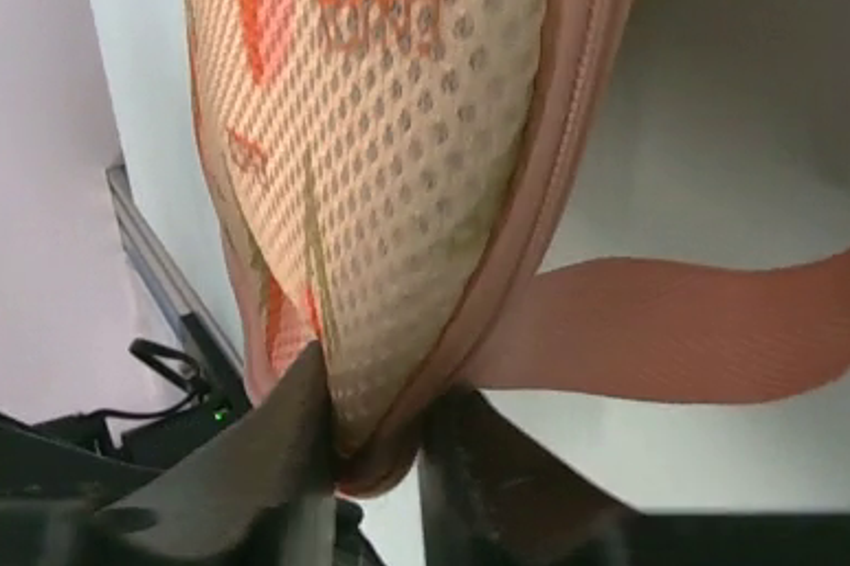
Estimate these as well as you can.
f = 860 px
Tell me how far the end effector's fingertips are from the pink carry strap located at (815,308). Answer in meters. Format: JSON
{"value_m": 0.071}
